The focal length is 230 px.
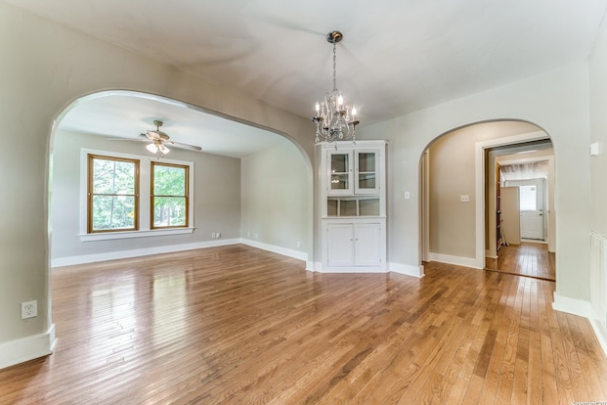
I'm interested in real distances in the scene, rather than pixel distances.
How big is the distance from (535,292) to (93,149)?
7748mm

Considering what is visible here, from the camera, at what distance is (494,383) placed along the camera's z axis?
4.88ft

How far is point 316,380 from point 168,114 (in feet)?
13.0

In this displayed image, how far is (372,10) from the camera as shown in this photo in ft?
5.81

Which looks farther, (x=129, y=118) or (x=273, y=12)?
(x=129, y=118)

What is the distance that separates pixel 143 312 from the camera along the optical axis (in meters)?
2.49

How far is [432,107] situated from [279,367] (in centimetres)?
383

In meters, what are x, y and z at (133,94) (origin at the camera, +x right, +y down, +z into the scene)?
(-1.65, -1.05, 2.25)

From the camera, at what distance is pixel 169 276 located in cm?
374

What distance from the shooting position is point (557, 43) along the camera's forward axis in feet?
7.10

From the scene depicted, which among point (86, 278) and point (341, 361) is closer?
point (341, 361)

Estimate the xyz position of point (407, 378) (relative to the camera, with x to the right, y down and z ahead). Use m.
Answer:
(0.68, 1.16, 1.54)

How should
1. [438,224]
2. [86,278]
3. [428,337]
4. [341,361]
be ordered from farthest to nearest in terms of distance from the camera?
[438,224] → [86,278] → [428,337] → [341,361]

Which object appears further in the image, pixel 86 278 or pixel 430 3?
pixel 86 278

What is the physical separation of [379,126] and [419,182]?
1.21m

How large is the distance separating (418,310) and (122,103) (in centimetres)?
458

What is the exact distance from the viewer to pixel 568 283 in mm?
2502

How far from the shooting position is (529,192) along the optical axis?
749 centimetres

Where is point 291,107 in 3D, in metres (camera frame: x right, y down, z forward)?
(-0.18, -1.44, 3.52)

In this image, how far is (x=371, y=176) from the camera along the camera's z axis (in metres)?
4.07

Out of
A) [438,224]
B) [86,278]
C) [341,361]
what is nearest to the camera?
[341,361]

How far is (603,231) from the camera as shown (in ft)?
6.50

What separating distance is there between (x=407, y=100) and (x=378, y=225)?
193cm
